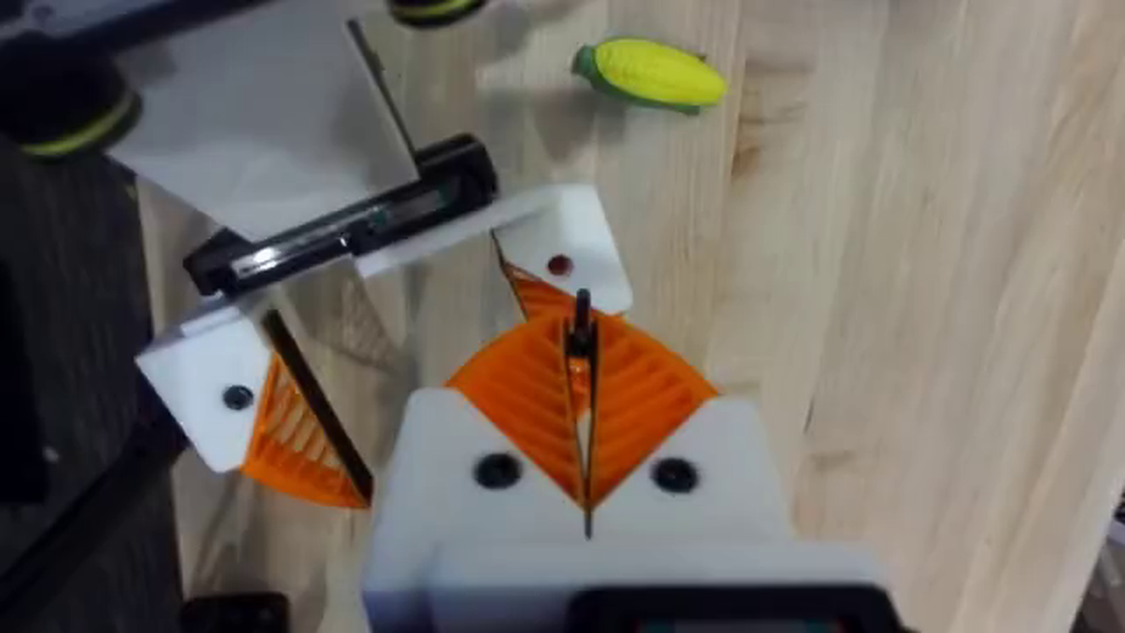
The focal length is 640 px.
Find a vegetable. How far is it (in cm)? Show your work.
Pixel: (647, 74)
Endpoints: (576, 54), (725, 93)
Size in pixels = sqrt((725 - 576)^2 + (93 - 54)^2) = 154 px
Real size: about 9.2 cm
Distance from the camera = focal length * real size / size in pixels = 640 * 9.2 / 154 = 38.2 cm
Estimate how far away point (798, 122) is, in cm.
41.4
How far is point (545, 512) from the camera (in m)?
0.129
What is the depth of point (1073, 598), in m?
0.584
